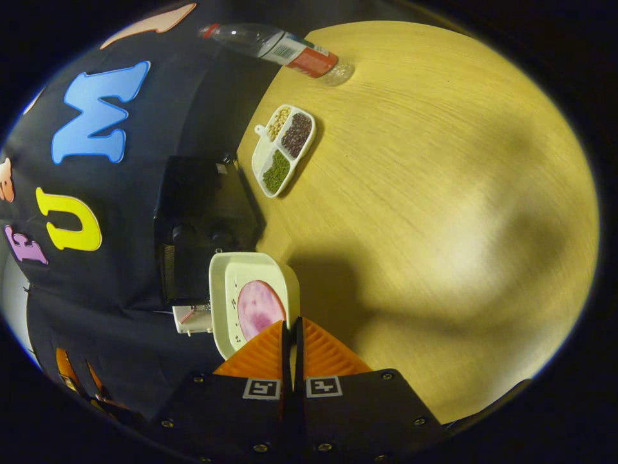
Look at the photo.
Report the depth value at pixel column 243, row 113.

43.8 centimeters

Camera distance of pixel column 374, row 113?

18.5 centimeters

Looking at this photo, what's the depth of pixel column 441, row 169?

13.6 centimeters

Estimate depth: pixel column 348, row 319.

20.4 centimeters

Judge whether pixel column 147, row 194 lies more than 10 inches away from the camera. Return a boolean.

true

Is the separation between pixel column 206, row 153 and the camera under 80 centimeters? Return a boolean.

true

